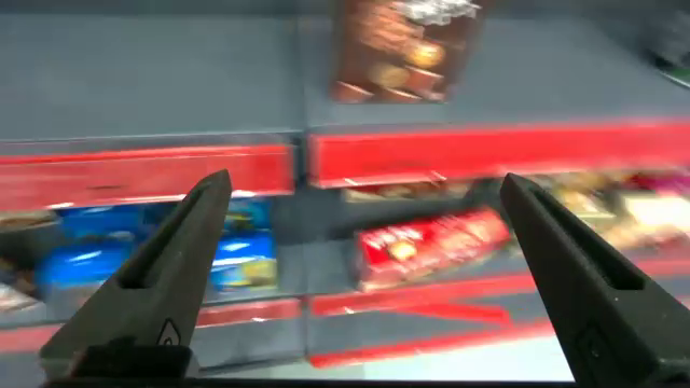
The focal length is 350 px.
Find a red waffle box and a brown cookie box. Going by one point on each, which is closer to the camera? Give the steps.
Red waffle box: pixel (408, 249), depth ~ 55.6 cm
Brown cookie box: pixel (403, 53), depth ~ 23.6 cm
Comparison: 23.6 < 55.6
Closer to the camera: brown cookie box
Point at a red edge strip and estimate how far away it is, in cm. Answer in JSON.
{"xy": [23, 338], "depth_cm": 56.4}
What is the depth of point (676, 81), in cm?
32.7
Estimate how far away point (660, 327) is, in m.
0.067
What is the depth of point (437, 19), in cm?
21.8
